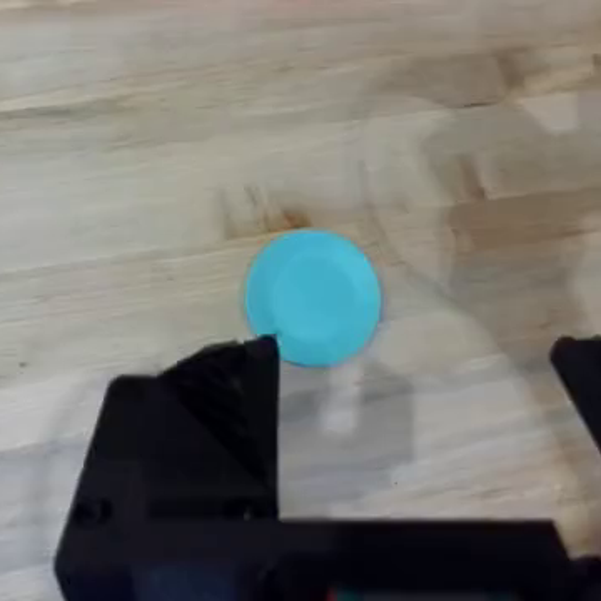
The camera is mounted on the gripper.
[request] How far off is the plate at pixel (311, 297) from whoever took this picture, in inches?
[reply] Estimated at 20in.
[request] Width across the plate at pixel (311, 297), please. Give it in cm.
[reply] I'd put it at 11cm.
